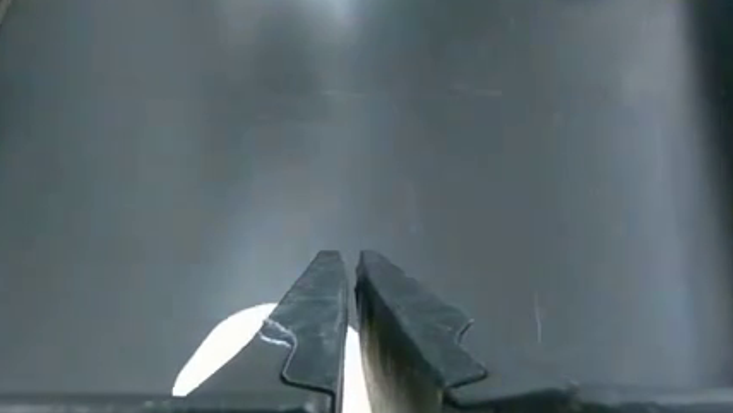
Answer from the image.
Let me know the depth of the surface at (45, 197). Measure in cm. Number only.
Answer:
27.6
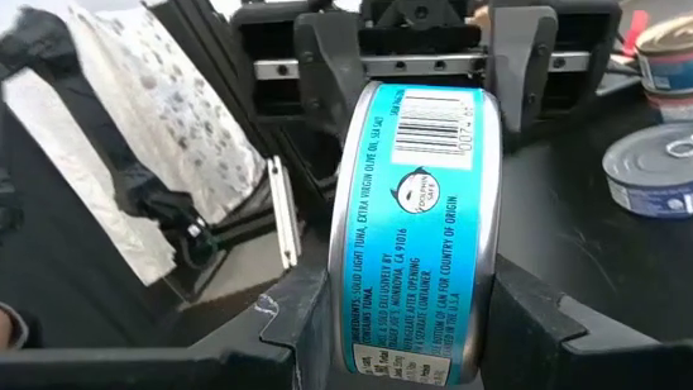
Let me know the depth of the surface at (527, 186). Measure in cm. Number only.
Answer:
41.4
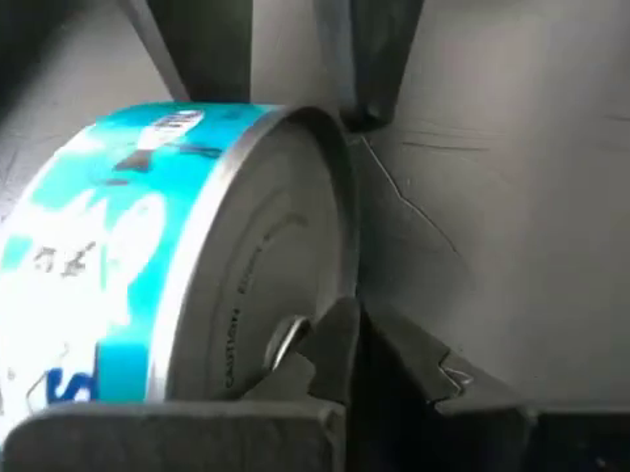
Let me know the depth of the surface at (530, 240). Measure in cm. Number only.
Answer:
12.9
